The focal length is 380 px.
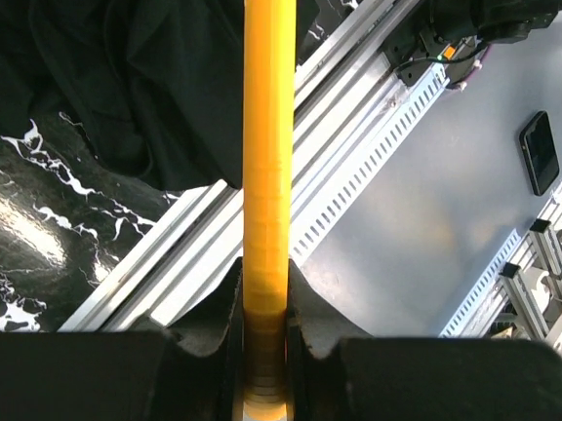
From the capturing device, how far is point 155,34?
289 mm

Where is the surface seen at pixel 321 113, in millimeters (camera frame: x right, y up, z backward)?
(47, 113, -445)

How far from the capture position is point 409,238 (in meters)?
0.564

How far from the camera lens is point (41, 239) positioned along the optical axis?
32.5 cm

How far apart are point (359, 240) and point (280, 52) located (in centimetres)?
44.5

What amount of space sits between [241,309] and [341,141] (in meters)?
0.383

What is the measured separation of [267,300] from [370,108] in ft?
1.373

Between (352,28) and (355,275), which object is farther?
(355,275)

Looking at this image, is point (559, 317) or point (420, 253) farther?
point (559, 317)

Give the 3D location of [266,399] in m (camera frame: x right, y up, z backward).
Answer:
(-0.004, -0.055, -0.110)

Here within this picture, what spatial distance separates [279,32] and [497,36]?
42.4 cm

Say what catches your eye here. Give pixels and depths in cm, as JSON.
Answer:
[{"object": "yellow rod", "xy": [269, 171], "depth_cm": 9.4}]

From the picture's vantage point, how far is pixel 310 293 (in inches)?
4.04

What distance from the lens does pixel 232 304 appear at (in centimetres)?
9.5

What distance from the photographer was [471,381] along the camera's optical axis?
3.1cm

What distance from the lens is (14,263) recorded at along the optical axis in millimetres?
319

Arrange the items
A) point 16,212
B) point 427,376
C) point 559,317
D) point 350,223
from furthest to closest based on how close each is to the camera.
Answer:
point 559,317 → point 350,223 → point 16,212 → point 427,376

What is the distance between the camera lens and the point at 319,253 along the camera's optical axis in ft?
1.589
